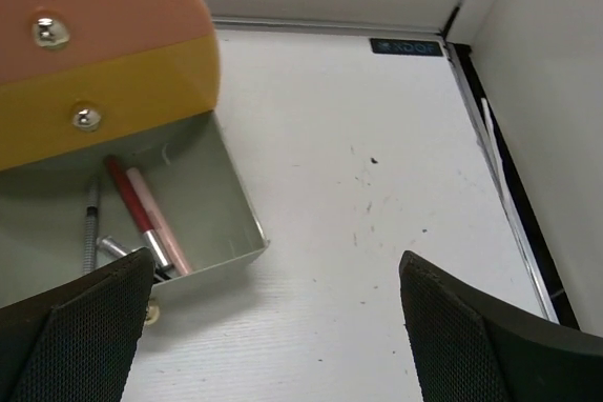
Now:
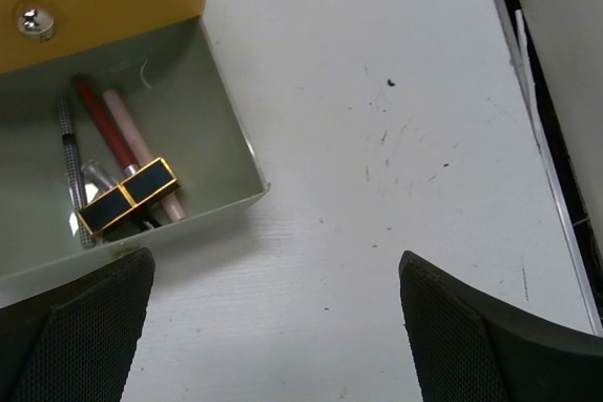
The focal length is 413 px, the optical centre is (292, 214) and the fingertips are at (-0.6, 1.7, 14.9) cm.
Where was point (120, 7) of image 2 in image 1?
[151, 105]
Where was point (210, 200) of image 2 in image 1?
[216, 258]
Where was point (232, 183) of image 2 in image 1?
[236, 244]
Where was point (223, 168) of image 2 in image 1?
[228, 232]
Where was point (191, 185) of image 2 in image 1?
[200, 247]
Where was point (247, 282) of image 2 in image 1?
[248, 335]
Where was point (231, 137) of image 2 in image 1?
[236, 204]
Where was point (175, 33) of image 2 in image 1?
[192, 121]
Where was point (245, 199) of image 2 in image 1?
[247, 254]
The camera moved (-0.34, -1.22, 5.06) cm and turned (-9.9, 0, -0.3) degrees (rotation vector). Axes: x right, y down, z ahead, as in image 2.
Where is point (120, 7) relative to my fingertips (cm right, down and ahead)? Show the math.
Same point in image 1: (151, 105)
Lens distortion: small
Corrected for the turn = (151, 105) rotated by (9.9, 0, 0.3) degrees = (143, 23)
Shift in x = 143 - 120 = 23 px
Pixels from centre = 143 - 292 = -149 px
Depth = (focal length * move right - pixels from centre * move ahead) / shift = (413 * (-0.34) - (-149) * 5.06) / 23 = (-140.42 - (-753.94)) / 23 = 613.52 / 23 = 26.7 cm
Right of the camera: about -11.3 cm
Down from the camera: about -13.5 cm
From the fingertips = (right, down, depth) - fingertips = (-11.3, -13.5, 26.7) - (-0.6, 1.7, 14.9) = (-10.7, -15.2, 11.8) cm
Between the fingers? no
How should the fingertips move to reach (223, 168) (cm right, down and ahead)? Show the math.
Same point in image 1: (228, 232)
Lens distortion: small
Corrected for the turn = (228, 232) rotated by (9.9, 0, 0.3) degrees = (228, 160)
Shift in y = 160 - 168 = -8 px, too small to triangulate
Depth: about 31.8 cm
Right of the camera = (x - centre x) * depth / focal length = (223 - 292) * 31.8 / 413 = -5.3 cm
Down from the camera = (y - centre y) * depth / focal length = (168 - 214) * 31.8 / 413 = -3.5 cm
From the fingertips = (right, down, depth) - fingertips = (-5.3, -3.5, 31.8) - (-0.6, 1.7, 14.9) = (-4.7, -5.2, 16.9) cm
Between the fingers? no
